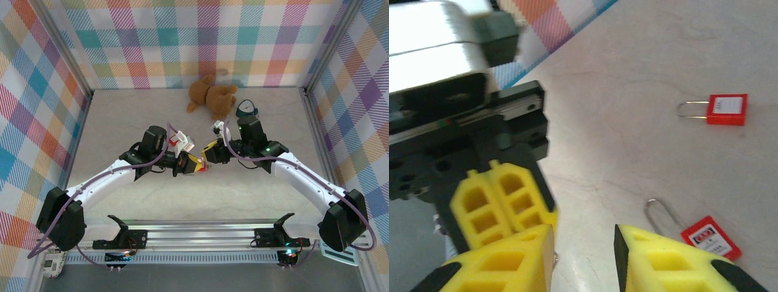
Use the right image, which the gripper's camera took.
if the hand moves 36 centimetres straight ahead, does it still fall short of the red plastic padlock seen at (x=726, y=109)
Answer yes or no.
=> no
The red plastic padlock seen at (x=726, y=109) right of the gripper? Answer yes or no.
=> yes
